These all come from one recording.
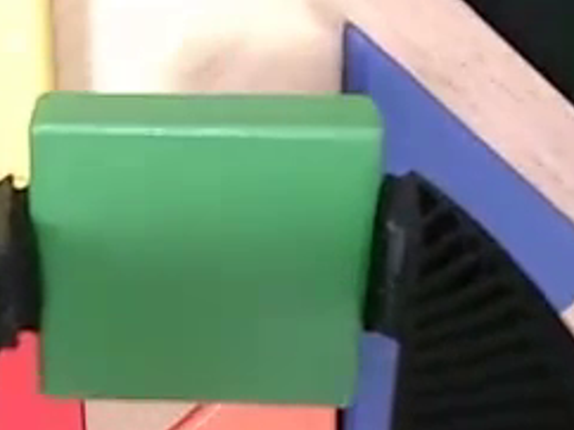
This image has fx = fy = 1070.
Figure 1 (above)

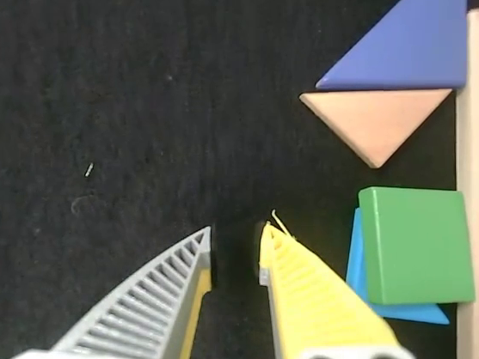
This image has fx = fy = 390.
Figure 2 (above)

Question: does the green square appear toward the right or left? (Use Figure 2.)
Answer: right

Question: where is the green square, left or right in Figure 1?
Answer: left

